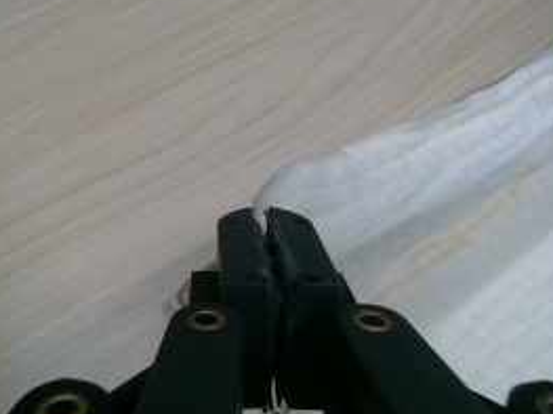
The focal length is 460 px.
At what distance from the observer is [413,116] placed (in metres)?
0.243

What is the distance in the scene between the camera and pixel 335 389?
0.247 ft

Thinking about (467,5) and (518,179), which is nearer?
(518,179)

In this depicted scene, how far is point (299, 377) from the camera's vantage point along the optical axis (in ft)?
0.266

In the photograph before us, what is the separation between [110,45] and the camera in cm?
26.5

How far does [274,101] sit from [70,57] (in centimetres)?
12.5

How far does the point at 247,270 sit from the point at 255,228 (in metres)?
0.022

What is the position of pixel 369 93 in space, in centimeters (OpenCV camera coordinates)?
(4.8, -6.0, 25.1)

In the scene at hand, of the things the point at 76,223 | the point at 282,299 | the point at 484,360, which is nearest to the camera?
the point at 282,299

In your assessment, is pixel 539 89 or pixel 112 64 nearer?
pixel 539 89

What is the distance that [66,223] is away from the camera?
0.643 feet

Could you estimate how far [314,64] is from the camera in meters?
0.262

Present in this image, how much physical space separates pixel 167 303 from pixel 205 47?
160 millimetres

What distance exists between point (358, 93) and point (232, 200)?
9.5cm

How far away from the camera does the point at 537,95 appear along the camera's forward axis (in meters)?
0.214

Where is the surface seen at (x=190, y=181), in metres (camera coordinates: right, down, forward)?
(-0.041, -0.012, 0.213)

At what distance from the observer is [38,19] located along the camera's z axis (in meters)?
0.276

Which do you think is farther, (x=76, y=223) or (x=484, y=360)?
(x=76, y=223)

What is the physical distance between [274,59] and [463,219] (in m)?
0.133

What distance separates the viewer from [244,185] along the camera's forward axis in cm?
21.3

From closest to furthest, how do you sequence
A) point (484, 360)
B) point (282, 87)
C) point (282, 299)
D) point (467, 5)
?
point (282, 299) < point (484, 360) < point (282, 87) < point (467, 5)

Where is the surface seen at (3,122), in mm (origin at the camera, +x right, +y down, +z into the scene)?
(-146, -45, 227)

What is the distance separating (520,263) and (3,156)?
242mm
